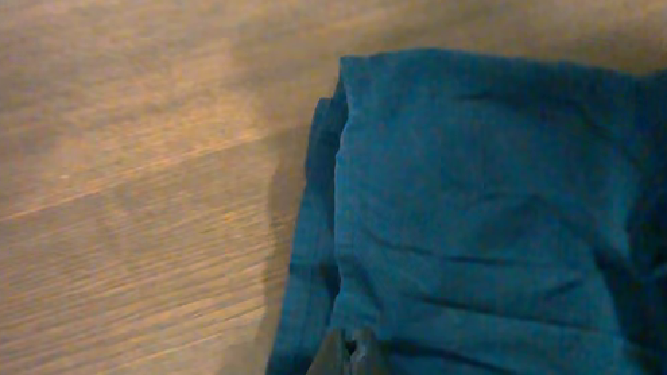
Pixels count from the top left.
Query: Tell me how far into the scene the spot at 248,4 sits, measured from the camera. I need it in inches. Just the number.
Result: 11.6
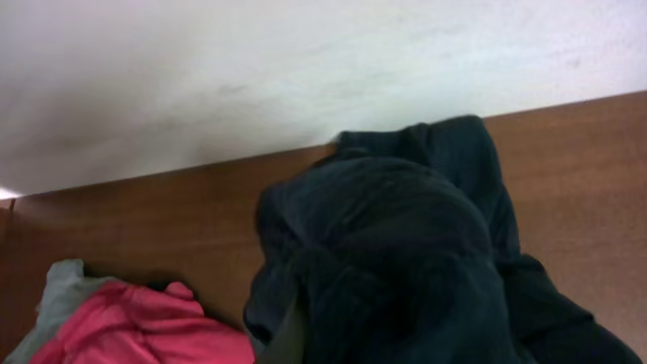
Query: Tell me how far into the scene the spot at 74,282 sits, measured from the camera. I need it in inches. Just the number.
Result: 20.1
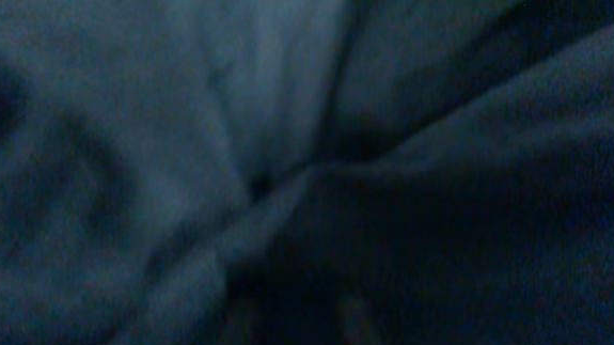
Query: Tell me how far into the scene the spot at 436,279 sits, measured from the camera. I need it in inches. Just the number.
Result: 3.8
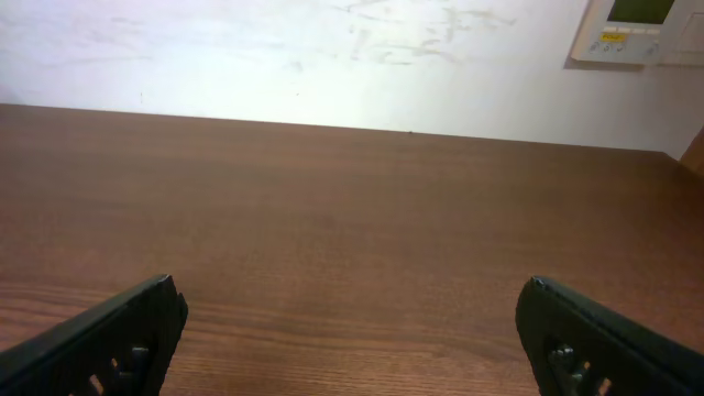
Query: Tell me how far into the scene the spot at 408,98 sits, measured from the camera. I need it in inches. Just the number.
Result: 23.1
